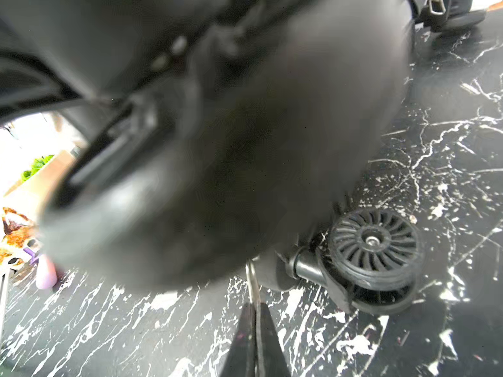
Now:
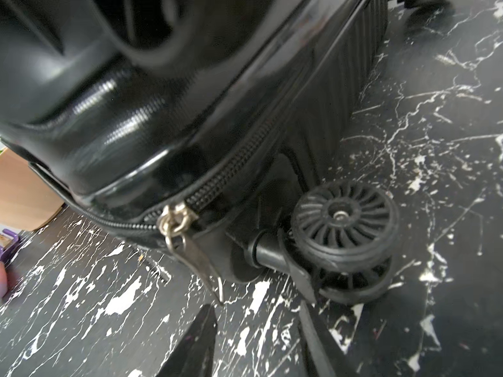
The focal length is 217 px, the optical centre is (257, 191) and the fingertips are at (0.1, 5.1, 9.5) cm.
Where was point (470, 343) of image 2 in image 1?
[484, 355]
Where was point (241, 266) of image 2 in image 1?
[282, 277]
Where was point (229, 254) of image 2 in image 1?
[274, 267]
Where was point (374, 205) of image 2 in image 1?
[402, 234]
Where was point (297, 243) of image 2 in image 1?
[333, 261]
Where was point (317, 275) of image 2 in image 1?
[351, 290]
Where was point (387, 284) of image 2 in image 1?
[411, 300]
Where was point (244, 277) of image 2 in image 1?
[284, 286]
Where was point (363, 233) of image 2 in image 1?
[393, 259]
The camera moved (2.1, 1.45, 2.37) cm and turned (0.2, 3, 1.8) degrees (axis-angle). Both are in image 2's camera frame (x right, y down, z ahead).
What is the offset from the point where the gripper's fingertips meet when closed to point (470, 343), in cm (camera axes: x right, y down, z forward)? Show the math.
In image 1: (484, 355)
Lens distortion: small
Corrected for the turn = (484, 355) rotated by (-0.2, -3, -1.8) degrees = (467, 341)
Shift in x = 467 - 470 = -3 px, too small to triangulate
Estimated depth ≈ 9.4 cm
Right of the camera ≈ 9.3 cm
Down from the camera ≈ 6.2 cm
From the fingertips = (right, down, depth) - fingertips = (9.3, 6.2, 9.4) - (0.1, 5.1, 9.5) = (9.2, 1.1, -0.1) cm
If I closed now, would that point be between the fingertips? no
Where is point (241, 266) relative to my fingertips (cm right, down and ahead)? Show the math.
In image 1: (282, 277)
Lens distortion: small
Corrected for the turn = (282, 277) rotated by (-0.2, -3, -1.8) degrees = (273, 277)
Shift in x = 273 - 241 = 32 px
Pixels from centre = 273 - 257 = 16 px
Depth = (focal length · move right - pixels from centre · move ahead) / shift = (217 · 2.1 - 16 · 2.37) / 32 = (455.7 - 37.92) / 32 = 417.78 / 32 = 13.1 cm
Right of the camera ≈ -1.0 cm
Down from the camera ≈ 4.2 cm
From the fingertips = (right, down, depth) - fingertips = (-1.0, 4.2, 13.1) - (0.1, 5.1, 9.5) = (-1.1, -0.9, 3.6) cm
If I closed now, would that point be between the fingertips? no
